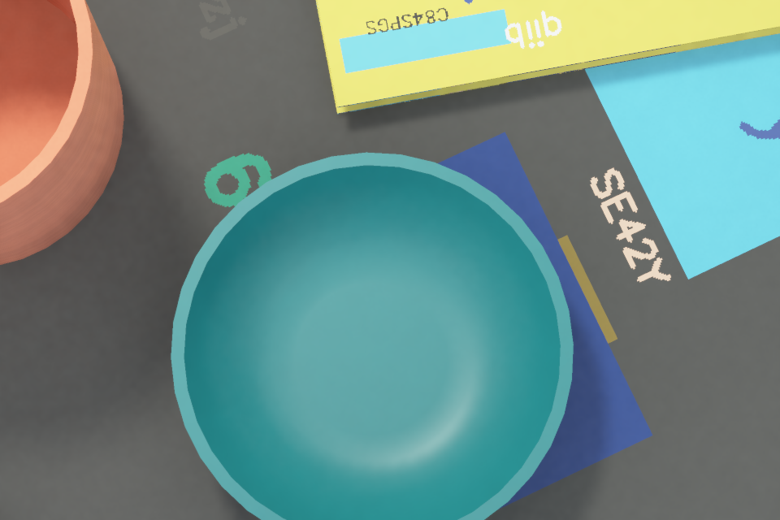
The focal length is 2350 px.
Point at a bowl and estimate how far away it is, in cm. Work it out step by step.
Pixel: (372, 345)
Edge pixels: (172, 336), (571, 336)
Span in pixels = 571 - 172 = 399 px
Physical span: about 9.2 cm
Depth = focal length * physical span / span in pixels = 2350 * 9.2 / 399 = 54.2 cm
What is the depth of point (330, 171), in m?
0.549
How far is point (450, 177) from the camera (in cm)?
54.9
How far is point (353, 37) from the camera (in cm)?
56.9
